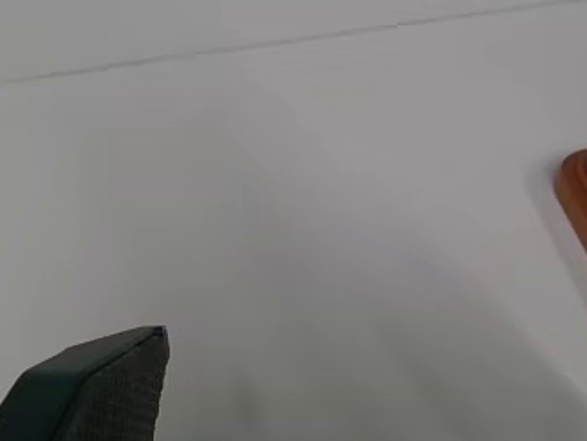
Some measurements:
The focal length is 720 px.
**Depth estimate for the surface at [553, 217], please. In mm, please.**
roughly 209 mm

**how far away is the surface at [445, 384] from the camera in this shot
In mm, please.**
roughly 164 mm

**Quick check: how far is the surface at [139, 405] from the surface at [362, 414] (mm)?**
roughly 79 mm

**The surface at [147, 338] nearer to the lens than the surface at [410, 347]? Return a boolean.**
true

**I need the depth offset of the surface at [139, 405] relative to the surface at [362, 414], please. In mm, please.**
roughly -68 mm

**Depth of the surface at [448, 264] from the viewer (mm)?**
roughly 193 mm

